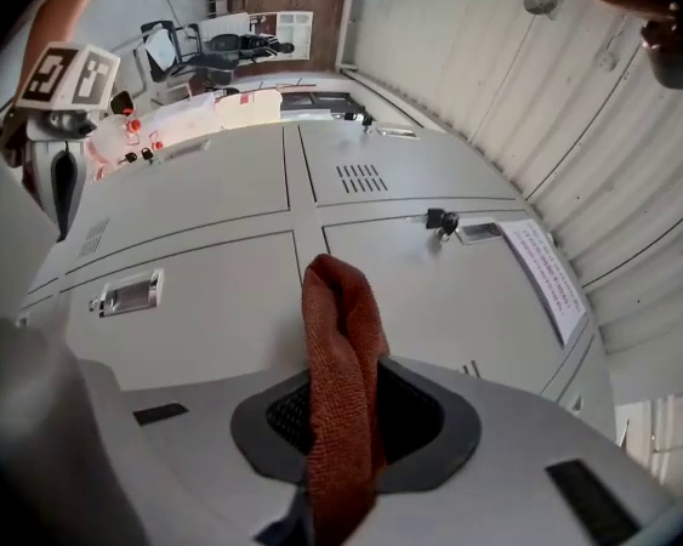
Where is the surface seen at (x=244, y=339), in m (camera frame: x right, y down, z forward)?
(-0.079, 0.054, 0.138)

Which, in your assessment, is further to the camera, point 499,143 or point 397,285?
point 499,143

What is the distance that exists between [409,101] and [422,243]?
8.308ft

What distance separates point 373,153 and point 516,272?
0.296 metres

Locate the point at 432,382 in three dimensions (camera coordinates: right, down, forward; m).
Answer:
(0.039, 0.049, 0.068)

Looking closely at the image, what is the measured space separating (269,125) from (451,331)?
1.540ft

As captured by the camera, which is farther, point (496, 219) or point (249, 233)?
point (496, 219)

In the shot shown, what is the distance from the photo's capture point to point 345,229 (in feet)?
0.641

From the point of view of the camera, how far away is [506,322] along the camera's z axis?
157mm

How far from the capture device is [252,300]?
0.153m

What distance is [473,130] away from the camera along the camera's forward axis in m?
1.106

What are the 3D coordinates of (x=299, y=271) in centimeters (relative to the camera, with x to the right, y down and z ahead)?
(-3.9, -0.2, 16.9)

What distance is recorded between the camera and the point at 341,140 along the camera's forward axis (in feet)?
0.961

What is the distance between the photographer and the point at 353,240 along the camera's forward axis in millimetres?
189

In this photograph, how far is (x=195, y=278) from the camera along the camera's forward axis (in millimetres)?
157

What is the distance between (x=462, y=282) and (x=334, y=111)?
319.8 centimetres

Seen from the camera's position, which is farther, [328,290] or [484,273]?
[484,273]

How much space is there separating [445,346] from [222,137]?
48.9 cm

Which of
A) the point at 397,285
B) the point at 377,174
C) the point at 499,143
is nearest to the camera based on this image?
the point at 397,285

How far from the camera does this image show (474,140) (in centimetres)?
114.1

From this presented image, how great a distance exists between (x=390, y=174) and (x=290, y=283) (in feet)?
0.723

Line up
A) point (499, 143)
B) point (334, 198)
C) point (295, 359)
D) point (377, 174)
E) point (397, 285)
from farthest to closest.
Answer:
point (499, 143) → point (377, 174) → point (334, 198) → point (397, 285) → point (295, 359)

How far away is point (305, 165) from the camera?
0.801 feet
